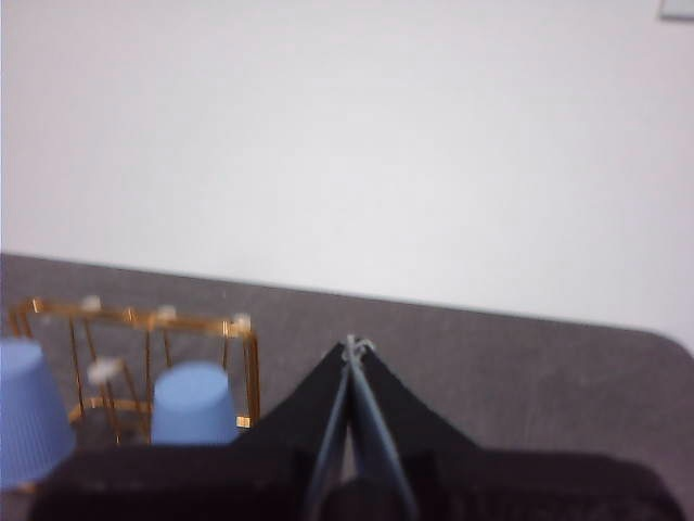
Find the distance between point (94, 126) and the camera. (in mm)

832 mm.

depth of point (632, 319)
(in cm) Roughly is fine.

80 cm.

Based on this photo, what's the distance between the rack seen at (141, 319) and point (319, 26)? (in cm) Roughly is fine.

51 cm.

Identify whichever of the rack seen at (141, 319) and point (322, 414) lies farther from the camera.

The rack seen at (141, 319).

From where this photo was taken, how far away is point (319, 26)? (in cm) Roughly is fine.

73 cm.

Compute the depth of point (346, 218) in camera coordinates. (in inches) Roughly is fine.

32 in.

